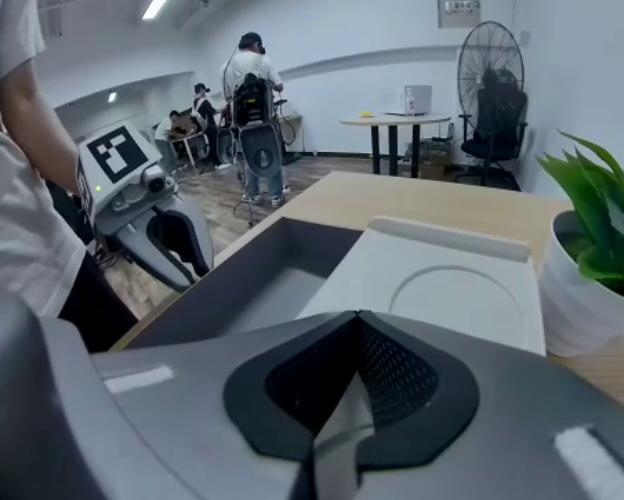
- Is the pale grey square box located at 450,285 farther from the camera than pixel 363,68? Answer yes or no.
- No
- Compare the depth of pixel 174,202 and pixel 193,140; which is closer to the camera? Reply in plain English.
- When pixel 174,202 and pixel 193,140 are compared by distance to the camera, the closer is pixel 174,202.
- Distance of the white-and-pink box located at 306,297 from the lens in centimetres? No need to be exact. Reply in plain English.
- There isn't a white-and-pink box in this view.
